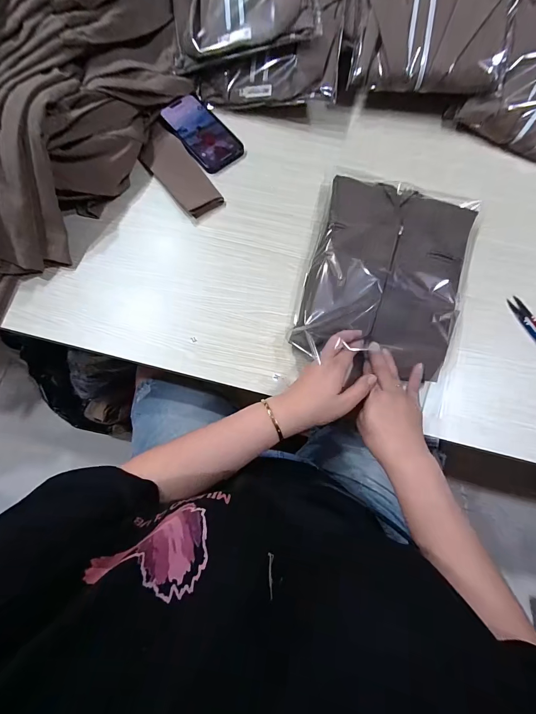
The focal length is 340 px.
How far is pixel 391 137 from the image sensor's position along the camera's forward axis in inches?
24.15

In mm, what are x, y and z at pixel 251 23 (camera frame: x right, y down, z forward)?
(-28, -542, 546)

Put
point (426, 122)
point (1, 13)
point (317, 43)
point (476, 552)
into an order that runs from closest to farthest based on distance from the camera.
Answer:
point (476, 552)
point (1, 13)
point (317, 43)
point (426, 122)

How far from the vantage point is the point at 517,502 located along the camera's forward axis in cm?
115.7

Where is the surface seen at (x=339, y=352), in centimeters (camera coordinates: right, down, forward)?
(9.2, -0.6, 43.2)

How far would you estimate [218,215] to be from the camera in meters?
0.568

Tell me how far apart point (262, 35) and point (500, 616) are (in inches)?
32.70

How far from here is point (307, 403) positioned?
1.365 feet

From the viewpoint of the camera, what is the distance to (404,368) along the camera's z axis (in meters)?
0.471

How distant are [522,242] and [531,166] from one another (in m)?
0.154

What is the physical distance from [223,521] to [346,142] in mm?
640

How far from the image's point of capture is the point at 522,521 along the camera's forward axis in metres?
1.148

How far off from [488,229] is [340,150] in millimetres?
287

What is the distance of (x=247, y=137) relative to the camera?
0.597 m

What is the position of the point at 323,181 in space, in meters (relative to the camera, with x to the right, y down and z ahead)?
(0.097, -0.304, 0.583)

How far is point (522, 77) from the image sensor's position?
55.8 centimetres

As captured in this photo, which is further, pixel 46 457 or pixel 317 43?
pixel 46 457

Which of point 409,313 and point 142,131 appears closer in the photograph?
point 409,313

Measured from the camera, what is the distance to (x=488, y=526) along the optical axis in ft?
3.790

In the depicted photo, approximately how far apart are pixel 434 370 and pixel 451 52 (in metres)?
0.524

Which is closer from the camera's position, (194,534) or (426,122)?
(194,534)

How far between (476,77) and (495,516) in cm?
125.6

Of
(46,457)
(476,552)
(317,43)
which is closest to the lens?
(476,552)
